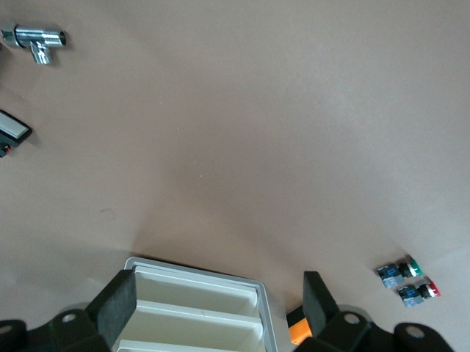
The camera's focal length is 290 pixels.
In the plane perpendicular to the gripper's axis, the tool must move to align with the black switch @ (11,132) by 27.9 cm to the left and 10.4 cm up.
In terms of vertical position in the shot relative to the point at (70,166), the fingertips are further down.
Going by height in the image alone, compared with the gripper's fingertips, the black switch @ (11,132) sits higher.
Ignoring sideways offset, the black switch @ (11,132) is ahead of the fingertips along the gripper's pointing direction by 20.6 cm.
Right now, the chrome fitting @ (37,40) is 33.7 cm from the gripper tips.
